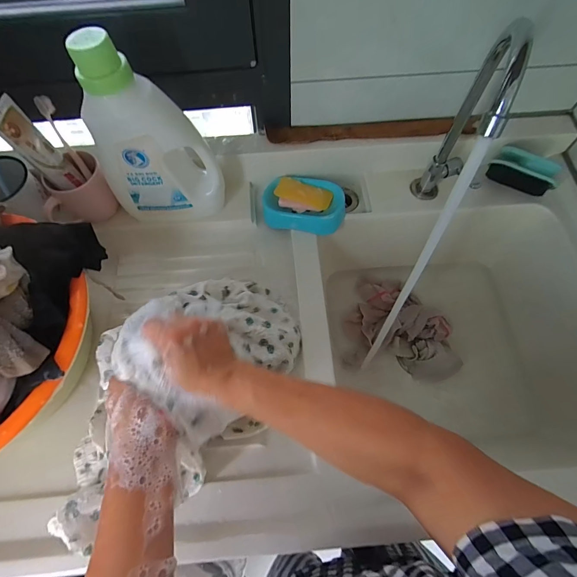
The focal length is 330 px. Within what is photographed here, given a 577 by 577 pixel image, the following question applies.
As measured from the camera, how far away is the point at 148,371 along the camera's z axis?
1.105 feet

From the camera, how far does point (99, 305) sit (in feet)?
1.731

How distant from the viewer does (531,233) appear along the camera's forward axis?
0.614 metres

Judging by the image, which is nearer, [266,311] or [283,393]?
[283,393]

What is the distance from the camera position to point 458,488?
25.3 cm

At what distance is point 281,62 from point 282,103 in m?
0.065

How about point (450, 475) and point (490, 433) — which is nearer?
point (450, 475)

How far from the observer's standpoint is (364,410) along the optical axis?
0.300 metres

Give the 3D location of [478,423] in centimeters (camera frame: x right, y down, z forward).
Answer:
(40.3, 28.7, 70.0)

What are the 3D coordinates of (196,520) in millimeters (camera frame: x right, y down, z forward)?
(-116, 292, 415)

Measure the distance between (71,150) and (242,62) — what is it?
30.0 cm

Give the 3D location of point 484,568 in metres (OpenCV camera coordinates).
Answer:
(0.118, 0.169, 0.199)

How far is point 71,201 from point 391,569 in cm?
62.1

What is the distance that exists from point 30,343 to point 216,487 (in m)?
0.288

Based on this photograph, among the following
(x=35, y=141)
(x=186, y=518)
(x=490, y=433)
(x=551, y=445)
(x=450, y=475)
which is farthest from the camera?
(x=490, y=433)

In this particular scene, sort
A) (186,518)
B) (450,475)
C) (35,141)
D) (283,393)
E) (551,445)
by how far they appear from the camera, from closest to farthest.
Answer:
(450,475) → (283,393) → (186,518) → (35,141) → (551,445)

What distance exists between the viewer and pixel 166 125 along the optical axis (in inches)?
17.02

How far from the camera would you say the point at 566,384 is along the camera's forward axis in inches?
22.24

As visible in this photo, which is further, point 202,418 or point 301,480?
point 301,480

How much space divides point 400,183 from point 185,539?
0.643 meters

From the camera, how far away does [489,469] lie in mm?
262

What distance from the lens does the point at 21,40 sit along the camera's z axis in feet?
1.785

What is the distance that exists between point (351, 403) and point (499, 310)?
0.542m
